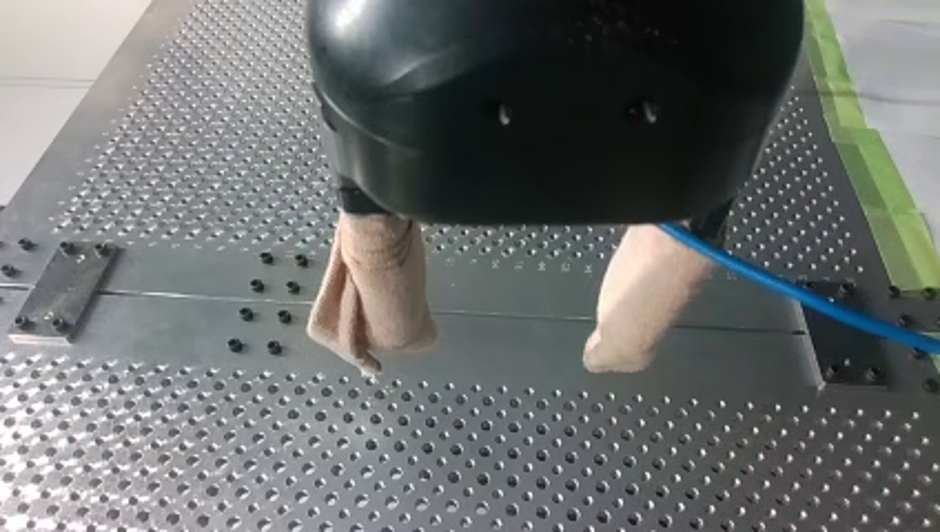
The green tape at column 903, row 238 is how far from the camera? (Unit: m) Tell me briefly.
About 0.597 meters from the camera.
